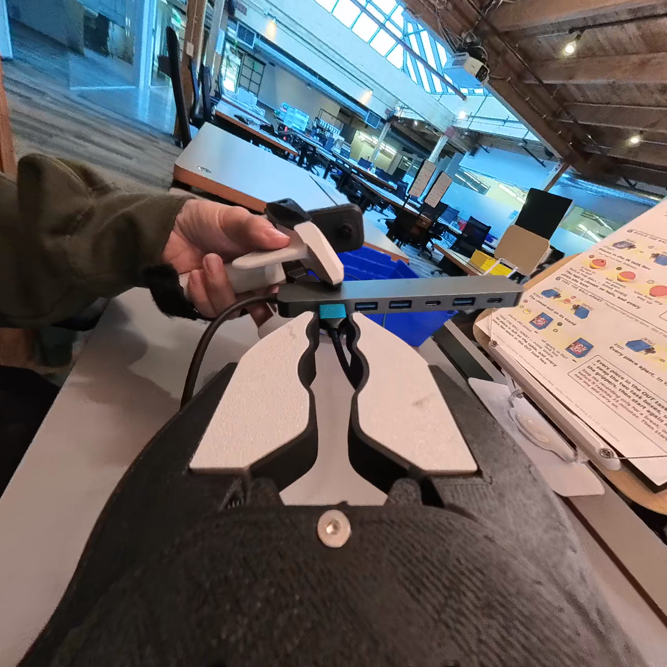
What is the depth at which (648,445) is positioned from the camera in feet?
1.048

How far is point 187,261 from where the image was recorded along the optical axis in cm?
23.0

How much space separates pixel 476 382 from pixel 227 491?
0.593 m

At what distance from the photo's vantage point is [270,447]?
0.222 ft

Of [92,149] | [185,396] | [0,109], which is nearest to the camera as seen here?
[185,396]

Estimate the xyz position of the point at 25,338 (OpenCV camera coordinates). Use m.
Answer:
(-0.831, 0.014, 0.754)

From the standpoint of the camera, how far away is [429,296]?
14.7cm

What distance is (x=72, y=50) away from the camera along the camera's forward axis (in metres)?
3.804

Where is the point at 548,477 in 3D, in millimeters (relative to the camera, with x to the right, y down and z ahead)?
(317, 213, 414)

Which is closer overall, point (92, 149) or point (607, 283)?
point (607, 283)

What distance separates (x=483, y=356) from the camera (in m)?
0.706

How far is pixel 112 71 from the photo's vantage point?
4479 mm

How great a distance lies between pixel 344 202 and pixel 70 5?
5.195 metres

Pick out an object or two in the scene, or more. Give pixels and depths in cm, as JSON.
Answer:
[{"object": "instruction sheet", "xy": [595, 324], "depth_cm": 40.5}, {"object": "blue bin", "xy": [408, 324], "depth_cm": 50.5}, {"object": "desk", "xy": [90, 415], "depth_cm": 21.6}, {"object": "teal USB plug", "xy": [332, 311], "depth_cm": 14.5}, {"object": "hub", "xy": [415, 288], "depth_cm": 15.3}]

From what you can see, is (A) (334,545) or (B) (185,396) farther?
(B) (185,396)

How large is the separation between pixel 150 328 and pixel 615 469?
55.0cm

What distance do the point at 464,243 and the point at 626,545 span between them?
477.0 centimetres

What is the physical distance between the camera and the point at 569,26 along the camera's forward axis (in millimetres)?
3668
